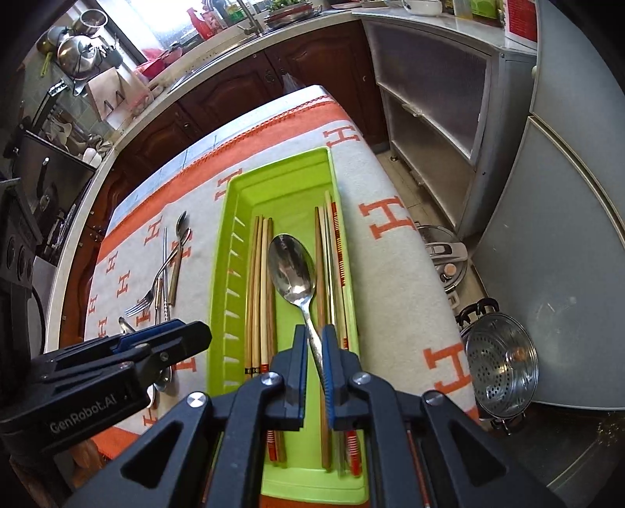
Let me check the distance from the pressure-cooker lid at 445,258 to the perforated steel steamer pot at 500,364. Use centimetres.

About 35.7 cm.

Depth to the pressure-cooker lid at 445,258, please. Use centimetres.

About 65.1 cm.

What's the distance to the perforated steel steamer pot at 500,364 from the camera position, in centimetres?

About 42.2 cm.

Find the distance between the spot at pixel 143,294 and the polished steel spoon at 291,270. Use centimetres.

About 25.7 cm.

How far from the spot at pixel 235,125 is the spot at pixel 364,216, in centimetres?

About 37.9 cm.

What distance separates the polished steel spoon at 291,270 from the camera, in centimetres?

About 20.0 cm.

